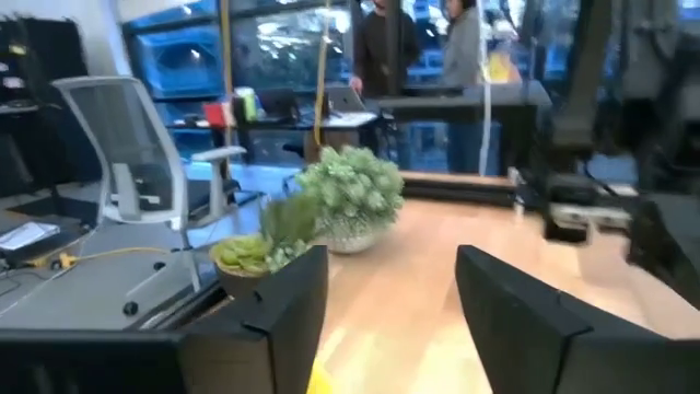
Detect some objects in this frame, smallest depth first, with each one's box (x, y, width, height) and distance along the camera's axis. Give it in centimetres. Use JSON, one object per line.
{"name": "green plant in white pot", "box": [296, 147, 108, 106], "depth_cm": 43.1}
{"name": "dark desk", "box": [377, 81, 174, 94], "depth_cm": 89.7}
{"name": "gray mesh office chair", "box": [52, 77, 194, 214], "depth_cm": 160.5}
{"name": "yellow object", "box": [59, 247, 113, 22], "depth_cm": 230.6}
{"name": "yellow object", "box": [26, 239, 55, 28], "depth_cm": 233.2}
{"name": "red box", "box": [203, 103, 23, 25], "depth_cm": 233.6}
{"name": "laptop", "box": [326, 85, 42, 28], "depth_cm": 235.6}
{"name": "laptop", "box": [256, 89, 44, 34], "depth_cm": 238.1}
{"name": "white paper", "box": [0, 222, 60, 29], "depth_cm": 245.1}

